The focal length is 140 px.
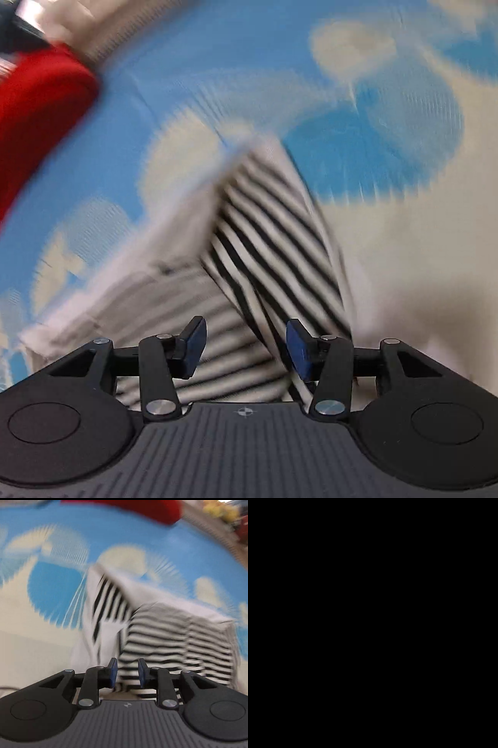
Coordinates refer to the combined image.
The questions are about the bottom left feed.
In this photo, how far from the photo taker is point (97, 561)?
321 millimetres

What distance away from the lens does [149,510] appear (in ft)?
1.58

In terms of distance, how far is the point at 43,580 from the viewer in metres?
0.26

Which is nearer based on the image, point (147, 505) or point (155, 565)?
point (155, 565)

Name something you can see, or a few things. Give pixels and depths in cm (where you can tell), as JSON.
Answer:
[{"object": "red cloth", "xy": [133, 509], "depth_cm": 48.4}, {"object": "black-and-white striped small garment", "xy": [171, 637]}]

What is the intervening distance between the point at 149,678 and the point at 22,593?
282mm

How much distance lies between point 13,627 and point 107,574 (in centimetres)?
21.8

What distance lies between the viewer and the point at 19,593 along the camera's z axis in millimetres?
229

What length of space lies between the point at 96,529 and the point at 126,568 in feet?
0.63

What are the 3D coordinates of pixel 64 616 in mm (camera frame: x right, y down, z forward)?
(-109, -15, 245)

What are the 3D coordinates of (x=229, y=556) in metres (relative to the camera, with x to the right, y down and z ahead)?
(0.769, -0.500, 0.741)

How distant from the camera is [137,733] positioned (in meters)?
0.04

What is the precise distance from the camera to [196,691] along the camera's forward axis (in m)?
0.06

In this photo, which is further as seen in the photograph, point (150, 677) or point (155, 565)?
point (155, 565)

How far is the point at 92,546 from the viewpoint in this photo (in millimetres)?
339

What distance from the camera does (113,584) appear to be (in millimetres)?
278

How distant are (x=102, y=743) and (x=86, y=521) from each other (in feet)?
1.76

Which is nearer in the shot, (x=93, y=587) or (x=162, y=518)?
(x=93, y=587)
